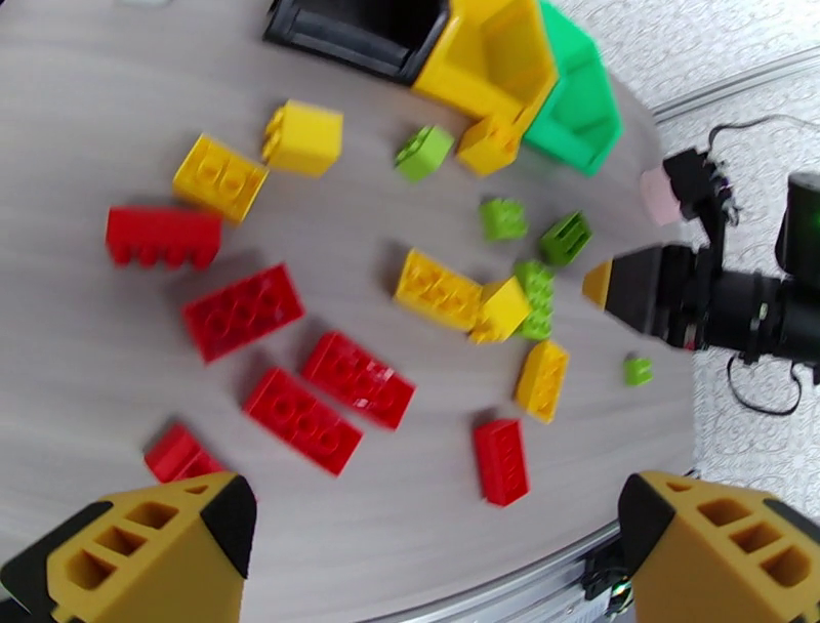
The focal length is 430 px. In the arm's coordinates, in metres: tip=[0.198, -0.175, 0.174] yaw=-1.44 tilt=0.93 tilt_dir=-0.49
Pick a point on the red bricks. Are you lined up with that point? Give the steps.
Red bricks: at (357, 378)
Spot straight below the gripper: (244, 445)
Error right in the picture ≈ 0.062 m
Error up in the picture ≈ 0.042 m
Picture right, in the arm's axes = (cos(yaw), sin(yaw)) = (cos(-1.44), sin(-1.44)) = (0.130, -0.991)
Picture up, in the arm's axes = (-sin(yaw), cos(yaw)) = (0.991, 0.130)
Move = error right · picture right + error up · picture up = 0.062 · (0.130, -0.991) + 0.042 · (0.991, 0.130) = (0.050, -0.056) m
Goal = tip + move = (0.198, -0.175) + (0.050, -0.056) = (0.248, -0.231) m
Distance to move = √(0.050² + (-0.056)²) = 0.075 m
Lined up (within 0.02 m)? 0.075 ≥ 0.02, so no
